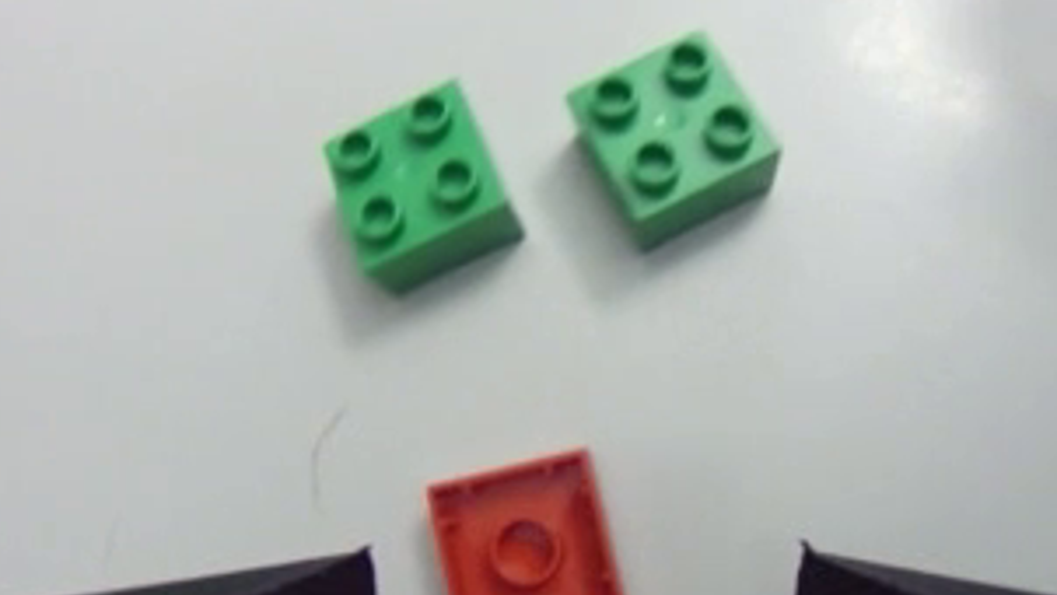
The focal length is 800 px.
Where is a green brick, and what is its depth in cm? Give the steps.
Position in the image: (680, 145)
Edge pixels: (600, 174), (748, 101)
Size in the image = √((748 - 600)² + (174 - 101)²) = 165 px
Real size ≈ 3.1 cm
Depth = focal length · real size / size in the image = 800 · 3.1 / 165 = 15.0 cm
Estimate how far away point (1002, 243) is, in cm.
15.3
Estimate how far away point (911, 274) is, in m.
0.15
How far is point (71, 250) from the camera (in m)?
0.18
